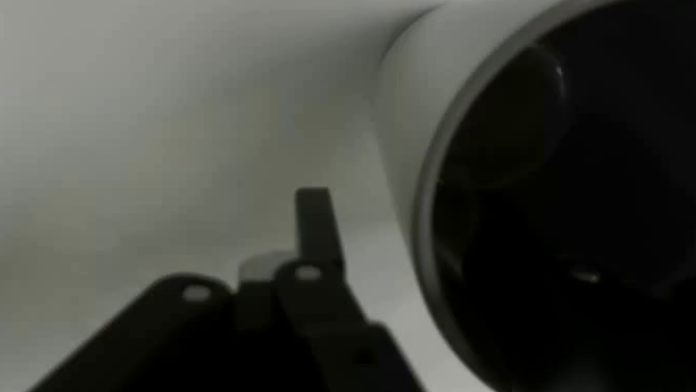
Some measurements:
The distance between the lens and pixel (117, 138) is 24.1 cm.
Between pixel (117, 138) and pixel (570, 388), the distance is 17.4 cm.
From the lens, pixel (322, 269) is about 13.0 cm away.
Weighing pixel (372, 366) against pixel (593, 90) for camera distance, the nearer is pixel (372, 366).
